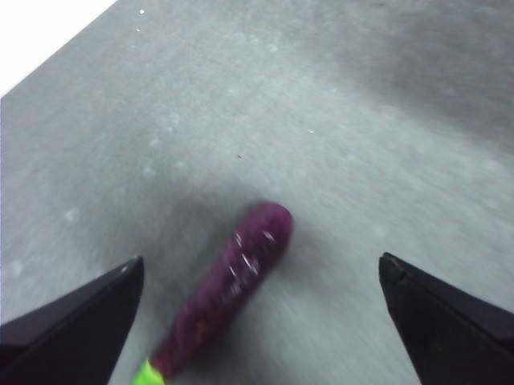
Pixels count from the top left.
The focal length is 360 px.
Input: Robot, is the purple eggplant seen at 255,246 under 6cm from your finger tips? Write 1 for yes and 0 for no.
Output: 0
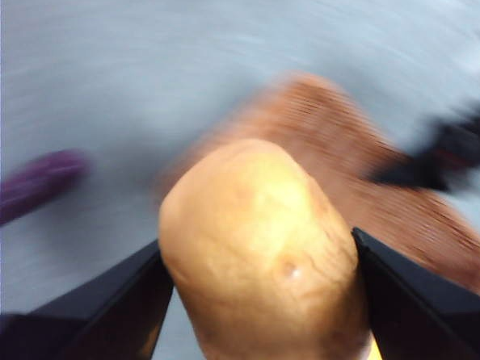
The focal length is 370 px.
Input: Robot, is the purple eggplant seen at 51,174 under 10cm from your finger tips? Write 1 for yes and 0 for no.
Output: 0
